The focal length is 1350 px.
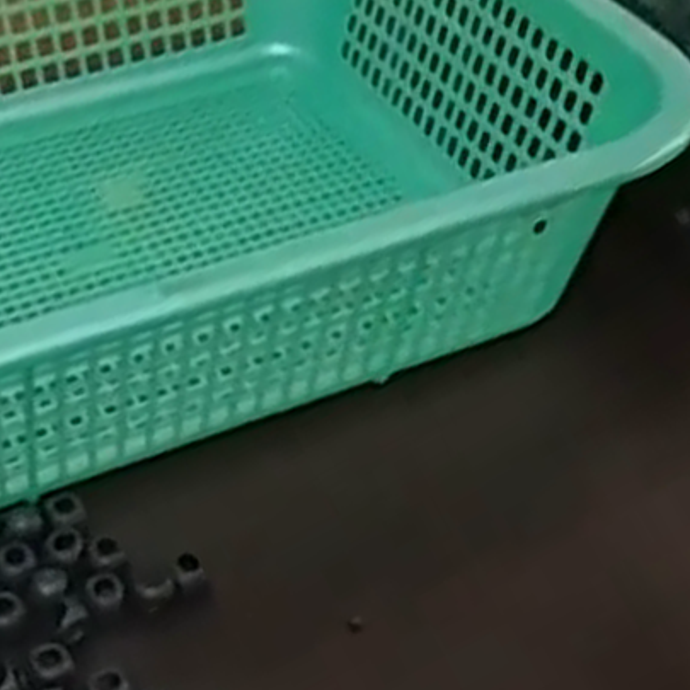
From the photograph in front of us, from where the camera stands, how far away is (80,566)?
0.437 meters

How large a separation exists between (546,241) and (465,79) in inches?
4.63

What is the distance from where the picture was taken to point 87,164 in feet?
2.013

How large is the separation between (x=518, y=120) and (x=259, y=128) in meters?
0.129

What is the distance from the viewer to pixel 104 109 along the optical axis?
641 millimetres

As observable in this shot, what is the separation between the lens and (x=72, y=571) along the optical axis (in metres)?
0.435

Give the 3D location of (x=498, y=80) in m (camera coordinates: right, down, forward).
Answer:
(0.062, -0.106, 0.583)

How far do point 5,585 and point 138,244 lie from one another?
0.189 m

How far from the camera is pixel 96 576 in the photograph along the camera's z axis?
0.427 metres

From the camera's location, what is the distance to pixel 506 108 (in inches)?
22.85

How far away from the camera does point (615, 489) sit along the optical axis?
577mm

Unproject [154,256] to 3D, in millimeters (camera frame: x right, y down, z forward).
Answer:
(-79, -36, 565)

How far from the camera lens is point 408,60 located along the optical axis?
24.89 inches

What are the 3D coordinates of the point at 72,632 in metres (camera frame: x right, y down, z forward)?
(-0.086, 0.091, 0.416)

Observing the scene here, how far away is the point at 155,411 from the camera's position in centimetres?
45.6
